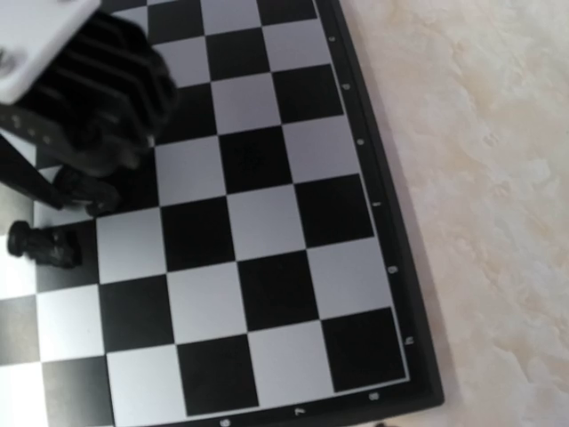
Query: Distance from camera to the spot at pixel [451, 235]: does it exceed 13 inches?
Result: no
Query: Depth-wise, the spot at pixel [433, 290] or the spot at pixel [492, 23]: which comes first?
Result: The spot at pixel [433, 290], by the look of it.
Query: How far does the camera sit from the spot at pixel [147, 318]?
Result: That's 7.6 inches.
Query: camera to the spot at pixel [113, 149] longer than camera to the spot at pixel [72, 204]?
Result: no
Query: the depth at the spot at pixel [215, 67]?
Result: Somewhere near 9.1 inches.
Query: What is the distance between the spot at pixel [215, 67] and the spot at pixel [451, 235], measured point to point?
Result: They're about 5.8 inches apart.
